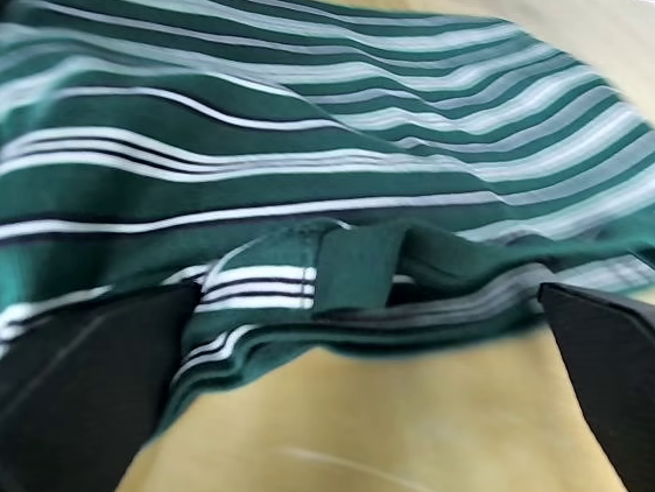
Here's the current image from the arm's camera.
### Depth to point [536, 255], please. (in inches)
4

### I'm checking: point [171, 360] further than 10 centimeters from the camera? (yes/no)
No.

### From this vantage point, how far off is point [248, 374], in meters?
0.08

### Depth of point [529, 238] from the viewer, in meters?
0.12

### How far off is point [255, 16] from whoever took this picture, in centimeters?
21

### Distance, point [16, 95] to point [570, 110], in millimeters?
270

